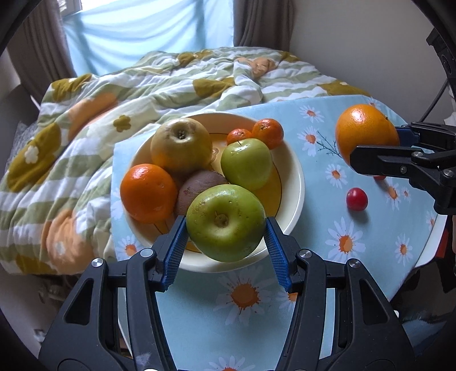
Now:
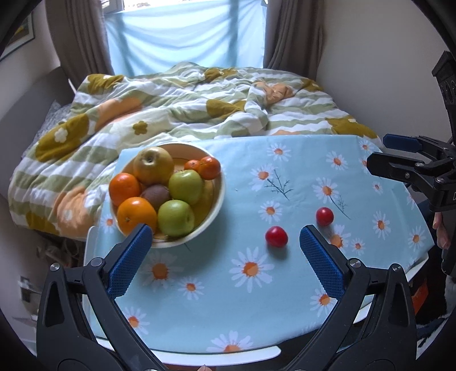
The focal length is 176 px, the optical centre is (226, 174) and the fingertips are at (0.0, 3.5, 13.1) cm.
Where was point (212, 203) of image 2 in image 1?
[281, 181]
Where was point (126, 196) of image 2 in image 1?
[158, 201]
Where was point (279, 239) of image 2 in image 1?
[360, 201]
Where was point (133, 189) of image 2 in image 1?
[167, 187]
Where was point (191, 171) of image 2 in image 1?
[250, 140]
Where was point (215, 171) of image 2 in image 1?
[279, 137]
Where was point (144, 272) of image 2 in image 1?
[221, 306]
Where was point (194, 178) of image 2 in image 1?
[261, 147]
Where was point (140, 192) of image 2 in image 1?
[178, 188]
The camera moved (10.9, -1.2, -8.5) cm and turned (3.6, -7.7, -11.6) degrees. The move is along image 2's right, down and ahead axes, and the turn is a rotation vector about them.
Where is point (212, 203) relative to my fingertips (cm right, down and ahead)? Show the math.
Match in image 1: (281, 181)
Lens distortion: small
Corrected for the turn = (281, 181) rotated by (-3.6, 7.7, 11.6) degrees = (305, 207)
Parallax in x = 305 - 212 = 93 px
Pixels from centre = 305 - 226 = 79 px
Depth = (focal length * move right - pixels from centre * move ahead) / parallax = (176 * 10.9 - 79 * (-8.5)) / 93 = (1918.4 - (-671.5)) / 93 = 2589.9 / 93 = 27.8 cm
Right of the camera = (x - centre x) * depth / focal length = (212 - 226) * 27.8 / 176 = -2.2 cm
Down from the camera = (y - centre y) * depth / focal length = (203 - 174) * 27.8 / 176 = 4.6 cm
From the fingertips = (right, down, depth) - fingertips = (-2.2, 4.6, 27.8) - (0.0, 3.5, 13.1) = (-2.2, 1.1, 14.7) cm
Between the fingers? no
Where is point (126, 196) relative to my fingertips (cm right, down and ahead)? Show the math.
Match in image 1: (158, 201)
Lens distortion: too large to triangulate
Depth by eye ≈ 23.5 cm
Right of the camera ≈ -15.1 cm
Down from the camera ≈ 3.3 cm
From the fingertips = (right, down, depth) - fingertips = (-15.1, 3.3, 23.5) - (0.0, 3.5, 13.1) = (-15.1, -0.2, 10.4) cm
Between the fingers? no
